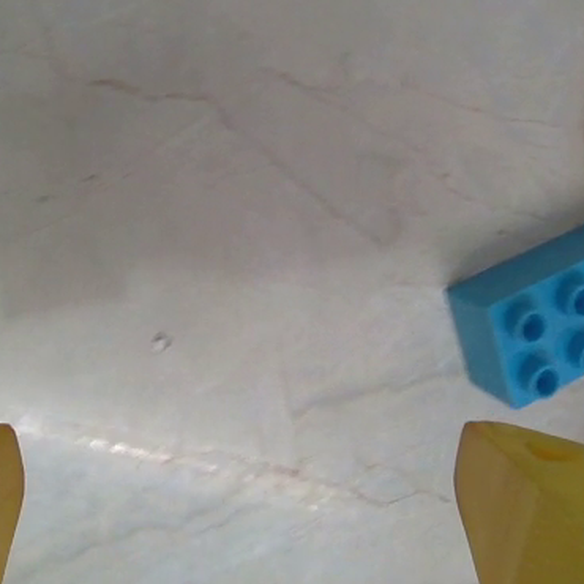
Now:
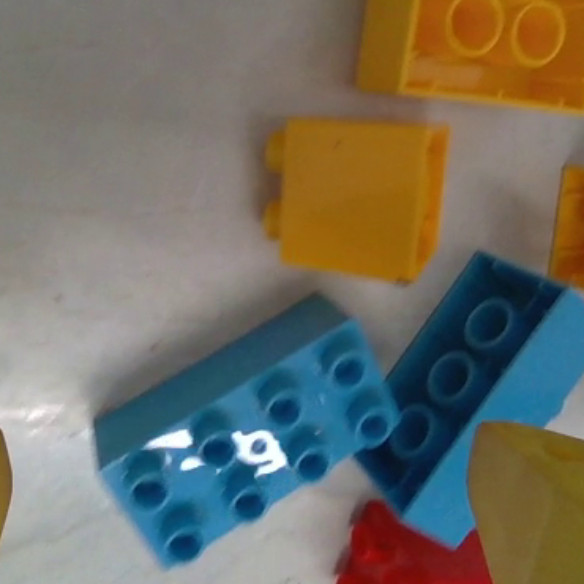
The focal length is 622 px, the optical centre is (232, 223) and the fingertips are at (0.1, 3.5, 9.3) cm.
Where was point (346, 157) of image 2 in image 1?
out of view
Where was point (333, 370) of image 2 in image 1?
out of view
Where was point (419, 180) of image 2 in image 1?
out of view
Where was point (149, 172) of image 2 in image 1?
[523, 87]
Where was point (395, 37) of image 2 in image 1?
out of view
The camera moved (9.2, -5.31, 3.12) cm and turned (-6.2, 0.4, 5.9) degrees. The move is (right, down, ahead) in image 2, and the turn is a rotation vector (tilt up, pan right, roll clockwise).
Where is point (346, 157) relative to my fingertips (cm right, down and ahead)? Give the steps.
Same point in image 1: out of view, so can't triangulate
Depth ≈ 12.3 cm
Right of the camera = (x − centre x) × depth / focal length = (346 − 232) × 12.3 / 622 = 2.3 cm
Down from the camera = (y − centre y) × depth / focal length = (157 − 223) × 12.3 / 622 = -1.3 cm
Offset = (right, down, depth) − fingertips = (2.3, -1.3, 12.3) − (0.1, 3.5, 9.3) = (2.2, -4.8, 3.0) cm
Between the fingers? no
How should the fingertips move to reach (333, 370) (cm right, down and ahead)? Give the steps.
Same point in image 1: out of view, so can't triangulate
Depth ≈ 13.1 cm
Right of the camera = (x − centre x) × depth / focal length = (333 − 232) × 13.1 / 622 = 2.1 cm
Down from the camera = (y − centre y) × depth / focal length = (370 − 223) × 13.1 / 622 = 3.1 cm
Offset = (right, down, depth) − fingertips = (2.1, 3.1, 13.1) − (0.1, 3.5, 9.3) = (2.0, -0.4, 3.8) cm
Between the fingers? no
